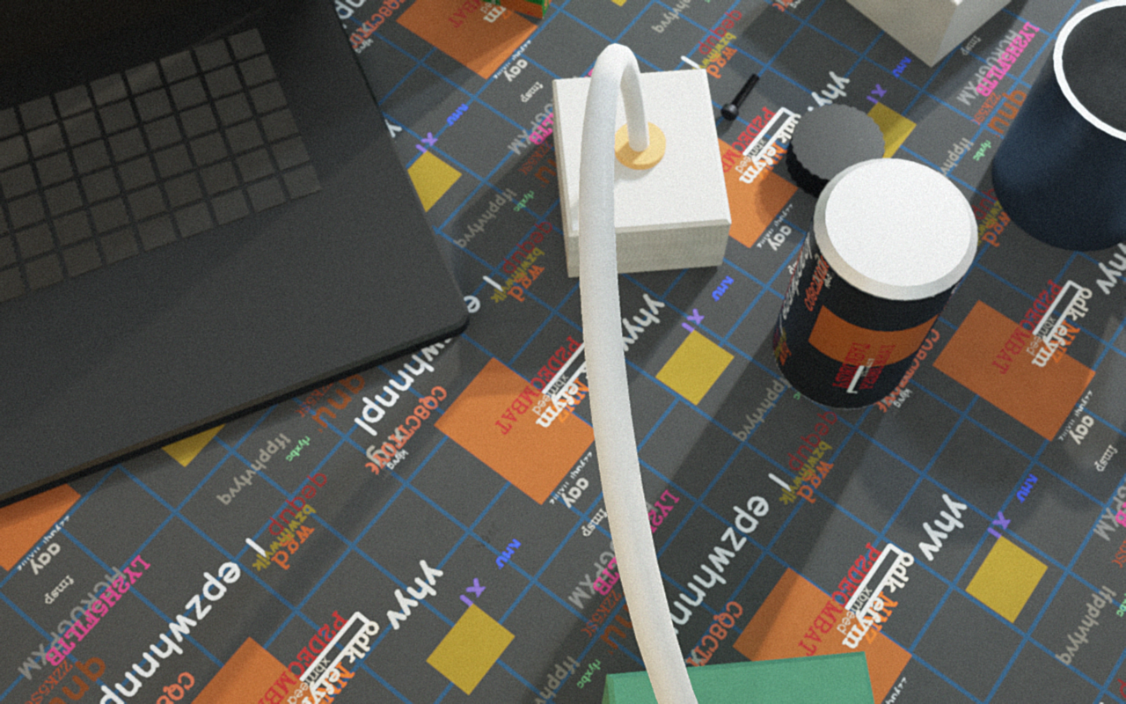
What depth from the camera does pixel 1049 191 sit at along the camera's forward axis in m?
0.622

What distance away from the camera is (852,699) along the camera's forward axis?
17.55 inches

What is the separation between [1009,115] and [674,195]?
206mm

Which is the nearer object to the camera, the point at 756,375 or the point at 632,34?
the point at 756,375

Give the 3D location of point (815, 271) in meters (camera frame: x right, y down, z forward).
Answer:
(0.104, -0.033, 0.531)

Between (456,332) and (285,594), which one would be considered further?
(456,332)

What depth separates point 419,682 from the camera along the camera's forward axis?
56.1 centimetres

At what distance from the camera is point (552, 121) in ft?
2.216

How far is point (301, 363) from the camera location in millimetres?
612

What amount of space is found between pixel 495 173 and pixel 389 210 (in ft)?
0.202

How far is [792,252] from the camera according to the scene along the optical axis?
2.139 ft

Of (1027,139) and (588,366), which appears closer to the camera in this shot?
(588,366)

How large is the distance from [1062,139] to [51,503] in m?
0.497

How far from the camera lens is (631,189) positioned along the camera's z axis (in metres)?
0.615

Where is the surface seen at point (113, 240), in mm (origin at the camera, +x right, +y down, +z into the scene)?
(-224, -55, 639)

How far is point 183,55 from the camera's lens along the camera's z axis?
0.688 m

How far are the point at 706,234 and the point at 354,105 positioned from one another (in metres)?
0.202
